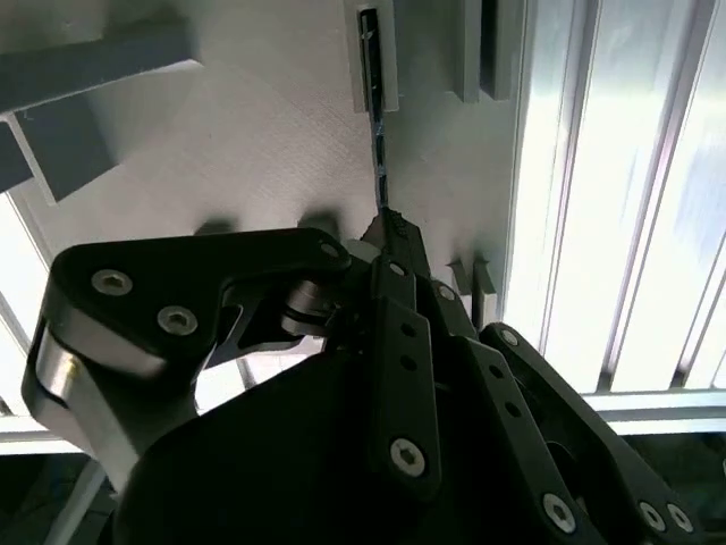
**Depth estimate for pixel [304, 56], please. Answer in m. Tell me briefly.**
I'd say 0.160 m.

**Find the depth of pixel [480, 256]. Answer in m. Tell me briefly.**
About 0.201 m.

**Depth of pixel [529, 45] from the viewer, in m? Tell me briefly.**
Roughly 0.161 m from the viewpoint.

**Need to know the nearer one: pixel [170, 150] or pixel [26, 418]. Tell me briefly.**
pixel [170, 150]

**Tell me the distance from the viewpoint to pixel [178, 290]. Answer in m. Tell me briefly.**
Approximately 0.082 m.

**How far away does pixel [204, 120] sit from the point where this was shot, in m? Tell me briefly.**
Close to 0.173 m.

